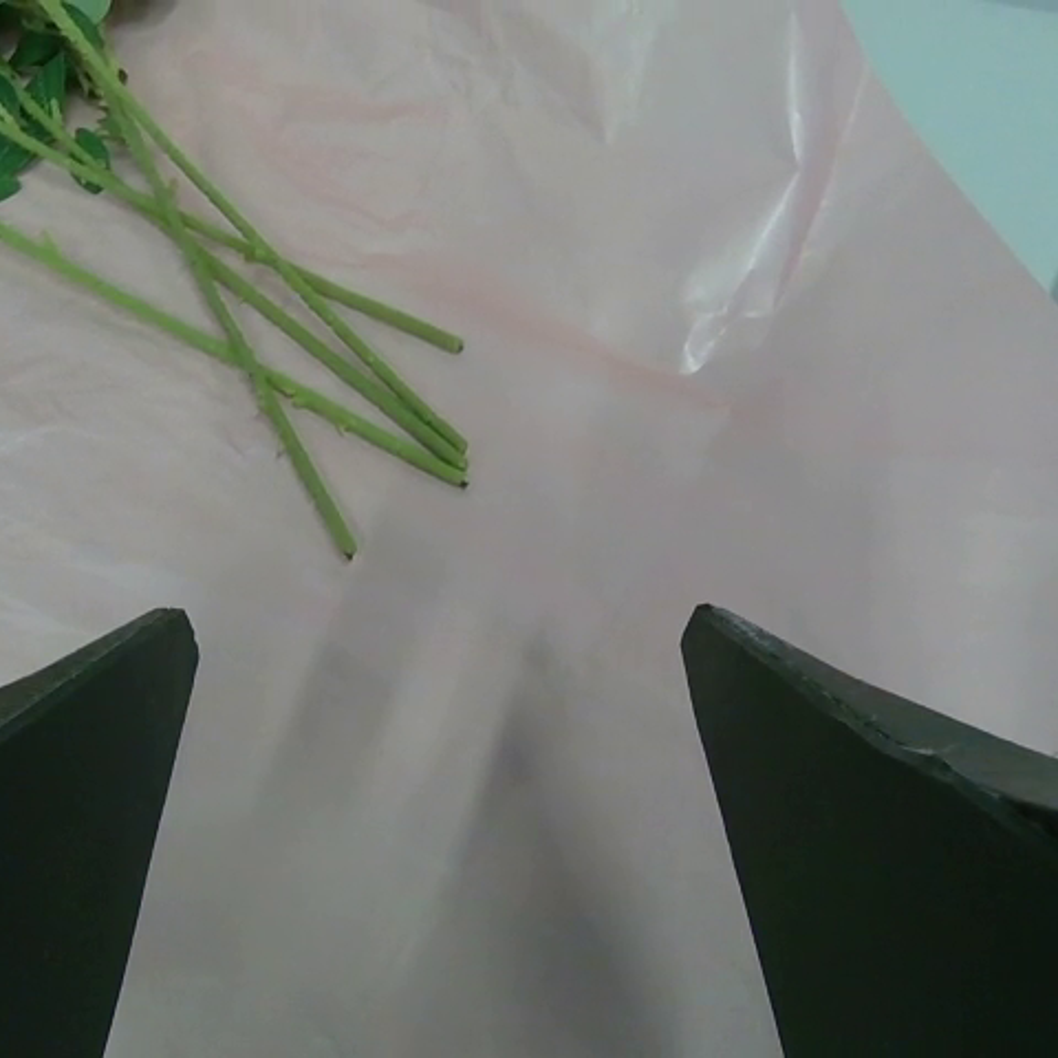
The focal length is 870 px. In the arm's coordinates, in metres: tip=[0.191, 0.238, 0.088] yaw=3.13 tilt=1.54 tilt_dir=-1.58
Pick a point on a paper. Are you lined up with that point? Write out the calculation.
Paper: pixel (763, 384)
Where the gripper would land if lowered straight down: (433, 796)
Error right in the picture: about 0.111 m
Error up in the picture: about 0.144 m
Picture right, in the arm's axes = (cos(yaw), sin(yaw)) = (cos(3.13), sin(3.13)) = (-1.000, 0.012)
Picture up, in the arm's axes = (-sin(yaw), cos(yaw)) = (-0.012, -1.000)
Move = error right * picture right + error up * picture up = 0.111 * (-1.000, 0.012) + 0.144 * (-0.012, -1.000) = (-0.113, -0.143) m
New position = tip + move = (0.191, 0.238) + (-0.113, -0.143) = (0.078, 0.095) m
Length of the move = sqrt((-0.113)^2 + (-0.143)^2) = 0.182 m
Lined up (within 0.02 m)? 0.182 >= 0.02, so no
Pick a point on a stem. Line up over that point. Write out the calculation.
Stem: pixel (102, 67)
Where the gripper would land if lowered straight down: (433, 796)
Error right in the picture: about -0.146 m
Error up in the picture: about 0.304 m
Picture right, in the arm's axes = (cos(yaw), sin(yaw)) = (cos(3.13), sin(3.13)) = (-1.000, 0.012)
Picture up, in the arm's axes = (-sin(yaw), cos(yaw)) = (-0.012, -1.000)
Move = error right * picture right + error up * picture up = -0.146 * (-1.000, 0.012) + 0.304 * (-0.012, -1.000) = (0.142, -0.306) m
New position = tip + move = (0.191, 0.238) + (0.142, -0.306) = (0.333, -0.068) m
Length of the move = sqrt(0.142^2 + (-0.306)^2) = 0.337 m
Already lined up (within 0.02 m)? 0.337 >= 0.02, so no
